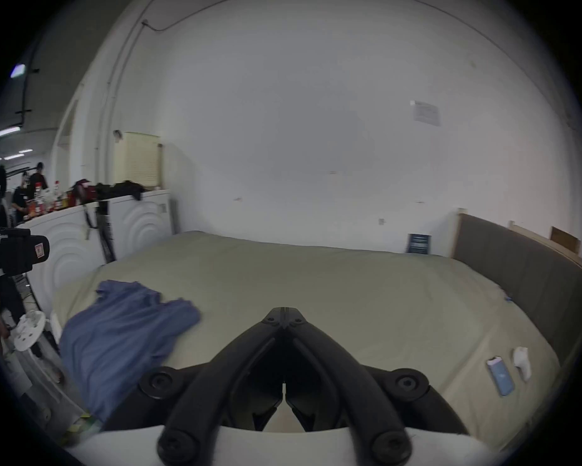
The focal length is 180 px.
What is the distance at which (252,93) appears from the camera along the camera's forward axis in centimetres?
99.4

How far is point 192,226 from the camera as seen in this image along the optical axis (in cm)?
135.4

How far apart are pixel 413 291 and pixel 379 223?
56.8 centimetres

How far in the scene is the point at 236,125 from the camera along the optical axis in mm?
1079

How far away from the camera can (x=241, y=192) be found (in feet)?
3.919

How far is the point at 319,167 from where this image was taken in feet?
3.458

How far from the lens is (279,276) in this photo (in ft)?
2.340

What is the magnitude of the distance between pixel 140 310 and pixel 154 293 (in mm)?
96

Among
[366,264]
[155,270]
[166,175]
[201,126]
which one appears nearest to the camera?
[155,270]

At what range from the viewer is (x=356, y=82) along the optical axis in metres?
0.849

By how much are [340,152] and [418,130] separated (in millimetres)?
585

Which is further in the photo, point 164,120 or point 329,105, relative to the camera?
point 164,120

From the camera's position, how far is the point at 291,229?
1183mm

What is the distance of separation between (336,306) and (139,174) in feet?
5.197

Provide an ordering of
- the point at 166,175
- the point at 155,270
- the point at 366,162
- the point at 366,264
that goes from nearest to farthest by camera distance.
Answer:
1. the point at 155,270
2. the point at 366,264
3. the point at 366,162
4. the point at 166,175

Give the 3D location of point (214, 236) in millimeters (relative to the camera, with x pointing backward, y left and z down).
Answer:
(-1173, 537, 26)

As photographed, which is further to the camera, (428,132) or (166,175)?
(166,175)

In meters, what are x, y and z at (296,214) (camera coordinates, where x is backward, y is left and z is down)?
(-1.155, -0.037, -0.117)

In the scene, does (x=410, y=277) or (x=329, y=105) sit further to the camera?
(x=329, y=105)

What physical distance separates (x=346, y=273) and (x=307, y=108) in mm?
1008

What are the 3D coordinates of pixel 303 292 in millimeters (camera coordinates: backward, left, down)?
(-604, -45, 210)

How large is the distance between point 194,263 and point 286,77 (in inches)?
50.88

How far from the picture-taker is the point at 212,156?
3.838 ft
